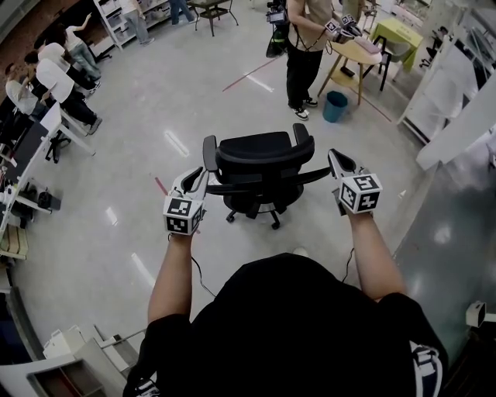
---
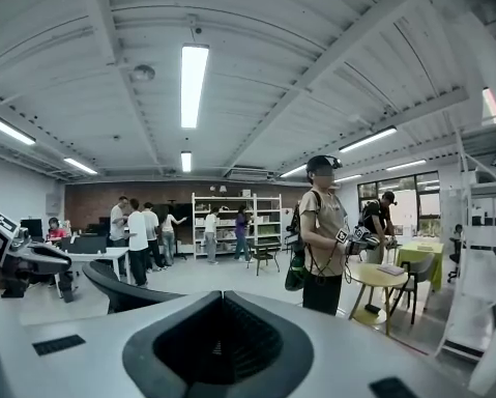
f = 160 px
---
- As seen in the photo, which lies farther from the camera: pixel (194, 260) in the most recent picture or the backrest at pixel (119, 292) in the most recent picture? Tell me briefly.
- It's pixel (194, 260) in the most recent picture.
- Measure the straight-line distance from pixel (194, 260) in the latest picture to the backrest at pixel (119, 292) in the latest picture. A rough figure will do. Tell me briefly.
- About 4.6 m apart.
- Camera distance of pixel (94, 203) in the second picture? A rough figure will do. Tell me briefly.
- Pixel (94, 203) in the second picture sits about 3.7 m away.
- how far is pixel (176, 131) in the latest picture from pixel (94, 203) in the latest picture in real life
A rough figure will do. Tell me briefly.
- It comes to 4.0 m.
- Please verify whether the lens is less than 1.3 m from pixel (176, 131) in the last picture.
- Nope.
